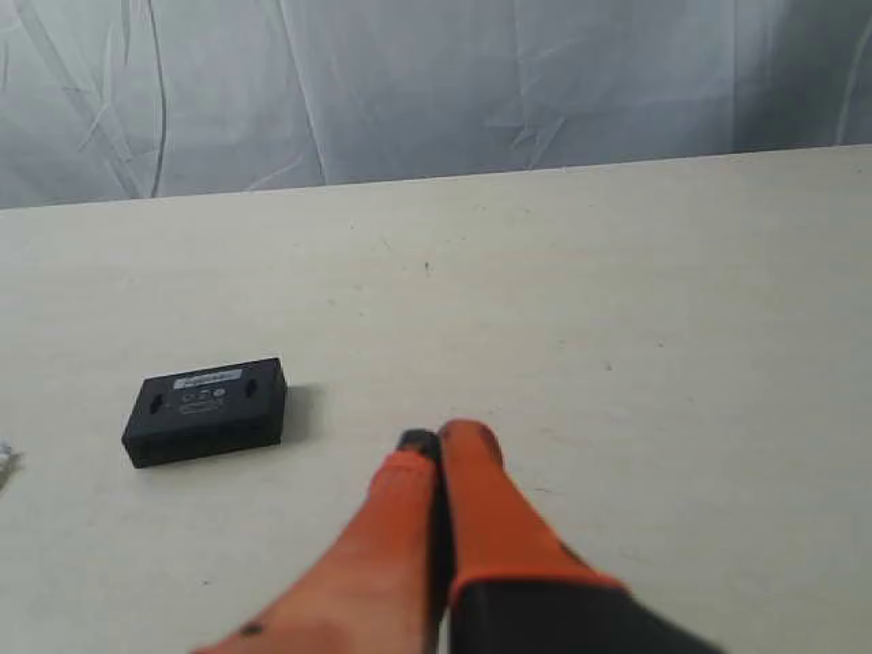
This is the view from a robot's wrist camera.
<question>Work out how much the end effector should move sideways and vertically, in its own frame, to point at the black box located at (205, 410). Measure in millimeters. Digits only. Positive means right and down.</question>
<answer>[-130, 120]</answer>
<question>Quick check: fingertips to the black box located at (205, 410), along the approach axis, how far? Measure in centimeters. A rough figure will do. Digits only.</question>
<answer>24</answer>
